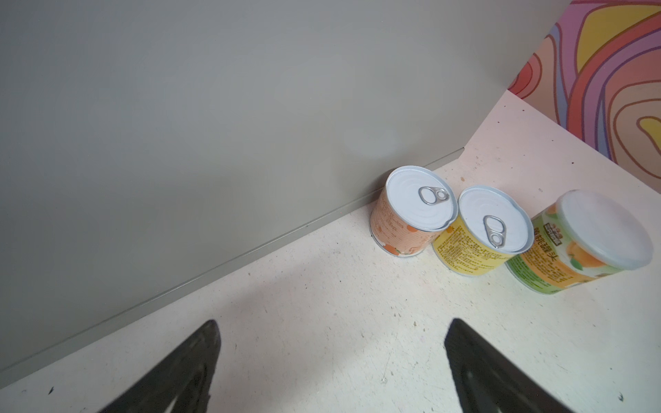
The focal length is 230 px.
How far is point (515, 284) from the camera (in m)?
0.264
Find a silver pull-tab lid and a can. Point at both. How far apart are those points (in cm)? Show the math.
Silver pull-tab lid: pixel (496, 235), depth ≈ 22.3 cm
Can: pixel (414, 211), depth ≈ 22.5 cm
Difference in the image plane ≈ 8.2 cm
Depth difference = 22.5 - 22.3 = 0.2 cm
Distance = √(difference in the image plane² + depth difference²) = √(8.2² + 0.2²) = 8.2 cm
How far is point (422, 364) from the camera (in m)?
0.209
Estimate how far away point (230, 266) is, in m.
0.219
